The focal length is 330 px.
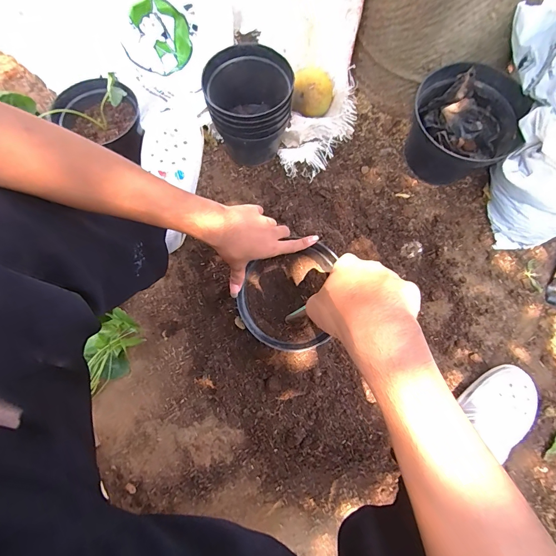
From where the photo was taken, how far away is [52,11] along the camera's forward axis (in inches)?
38.67

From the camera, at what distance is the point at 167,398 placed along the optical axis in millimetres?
618

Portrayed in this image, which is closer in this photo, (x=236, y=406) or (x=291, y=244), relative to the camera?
(x=291, y=244)

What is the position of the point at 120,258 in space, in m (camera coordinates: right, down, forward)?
(-0.200, -0.025, 0.413)

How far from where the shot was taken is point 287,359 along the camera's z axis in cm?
60.0

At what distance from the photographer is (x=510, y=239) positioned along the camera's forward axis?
28.68 inches

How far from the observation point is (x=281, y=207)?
68.4 centimetres

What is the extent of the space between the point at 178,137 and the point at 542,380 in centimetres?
84.2

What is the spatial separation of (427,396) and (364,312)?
2.56 inches

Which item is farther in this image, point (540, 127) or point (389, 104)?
point (389, 104)

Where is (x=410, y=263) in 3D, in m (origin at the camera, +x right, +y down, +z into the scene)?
(0.297, -0.033, 0.731)

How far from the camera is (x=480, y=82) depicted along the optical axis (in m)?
0.698

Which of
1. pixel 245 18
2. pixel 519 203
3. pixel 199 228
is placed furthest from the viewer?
pixel 245 18

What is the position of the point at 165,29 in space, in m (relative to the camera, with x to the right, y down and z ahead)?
(-0.283, -0.628, 0.825)

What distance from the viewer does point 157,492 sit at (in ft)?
1.862

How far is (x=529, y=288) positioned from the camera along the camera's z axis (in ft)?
2.332

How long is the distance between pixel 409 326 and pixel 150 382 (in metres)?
0.553

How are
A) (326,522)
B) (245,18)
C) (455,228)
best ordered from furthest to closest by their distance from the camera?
(245,18)
(455,228)
(326,522)

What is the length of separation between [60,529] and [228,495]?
0.955ft

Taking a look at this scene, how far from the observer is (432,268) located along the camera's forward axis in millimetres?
723

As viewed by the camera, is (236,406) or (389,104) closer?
(236,406)

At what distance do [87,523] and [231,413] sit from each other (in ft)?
0.921

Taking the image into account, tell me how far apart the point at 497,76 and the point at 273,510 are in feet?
3.171
